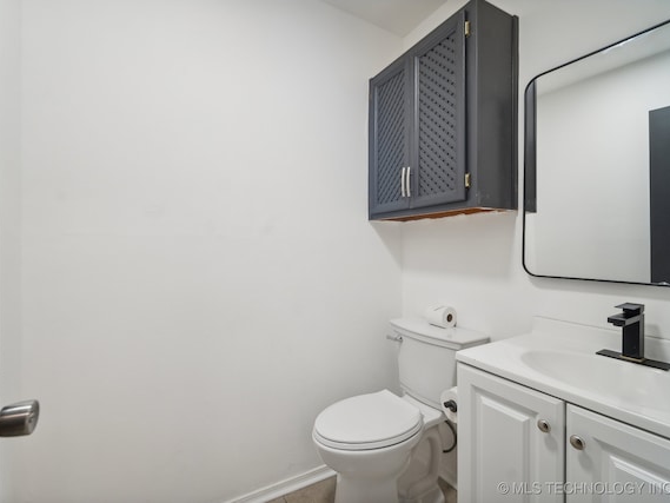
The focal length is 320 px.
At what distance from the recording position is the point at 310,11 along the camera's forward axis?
1.68 m

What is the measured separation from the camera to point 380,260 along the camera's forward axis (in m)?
1.94

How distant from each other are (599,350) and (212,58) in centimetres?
192

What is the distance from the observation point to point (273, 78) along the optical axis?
5.24 feet

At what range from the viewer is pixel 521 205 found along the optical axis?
4.50 ft

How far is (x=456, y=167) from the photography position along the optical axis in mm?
1323

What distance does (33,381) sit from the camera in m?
1.16

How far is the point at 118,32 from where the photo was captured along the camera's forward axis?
1.28m

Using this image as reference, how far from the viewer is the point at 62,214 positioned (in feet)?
3.94

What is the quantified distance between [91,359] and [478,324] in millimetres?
1658

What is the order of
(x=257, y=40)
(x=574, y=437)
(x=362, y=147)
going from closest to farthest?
(x=574, y=437)
(x=257, y=40)
(x=362, y=147)

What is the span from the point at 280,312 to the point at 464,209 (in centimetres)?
99

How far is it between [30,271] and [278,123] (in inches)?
46.1

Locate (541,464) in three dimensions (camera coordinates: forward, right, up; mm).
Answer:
(863, 550, -568)

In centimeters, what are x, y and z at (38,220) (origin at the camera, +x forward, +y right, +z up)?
(117, -107, 11)

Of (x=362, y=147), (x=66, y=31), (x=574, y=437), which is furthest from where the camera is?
(x=362, y=147)

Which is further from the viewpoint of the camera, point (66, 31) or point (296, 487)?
point (296, 487)

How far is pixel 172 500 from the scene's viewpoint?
137 centimetres

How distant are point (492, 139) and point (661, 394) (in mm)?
975

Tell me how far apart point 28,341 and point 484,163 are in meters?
1.82

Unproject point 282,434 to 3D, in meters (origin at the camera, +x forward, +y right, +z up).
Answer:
(1.62, -0.26, -0.91)

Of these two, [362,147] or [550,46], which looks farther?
[362,147]

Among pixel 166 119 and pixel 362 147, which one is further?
pixel 362 147
